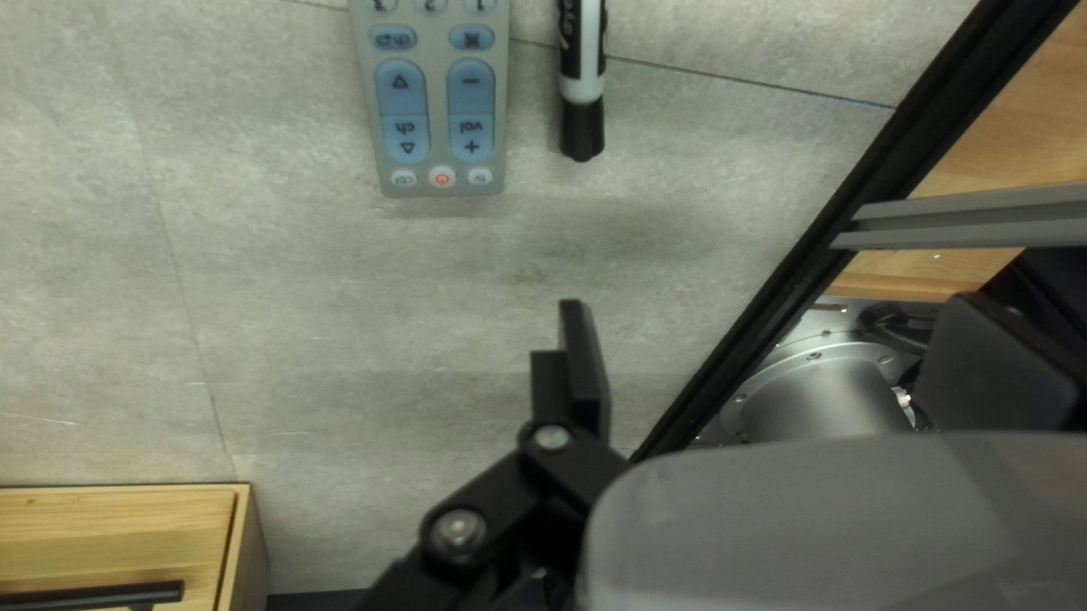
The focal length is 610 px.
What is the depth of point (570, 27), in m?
0.20
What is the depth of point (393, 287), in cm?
30.0
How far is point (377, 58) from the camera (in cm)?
18.8
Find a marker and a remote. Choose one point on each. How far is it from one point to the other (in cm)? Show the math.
Marker: pixel (583, 85), depth: about 21.0 cm
Remote: pixel (436, 114), depth: about 20.6 cm
Gap across the image: about 5.1 cm
Depth gap = 21.0 - 20.6 = 0.4 cm
Distance = sqrt(gap across the image^2 + depth gap^2) = sqrt(5.1^2 + 0.4^2) = 5.1 cm
